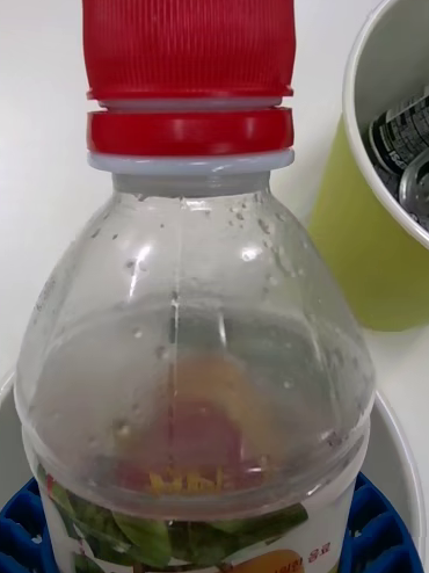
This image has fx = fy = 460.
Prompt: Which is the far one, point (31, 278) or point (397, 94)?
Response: Point (31, 278)

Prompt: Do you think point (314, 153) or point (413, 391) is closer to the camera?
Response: Point (413, 391)

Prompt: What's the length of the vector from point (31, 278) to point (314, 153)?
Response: 32.3 centimeters

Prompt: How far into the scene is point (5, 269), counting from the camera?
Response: 45.4 centimeters

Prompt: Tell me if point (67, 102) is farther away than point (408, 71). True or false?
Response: True

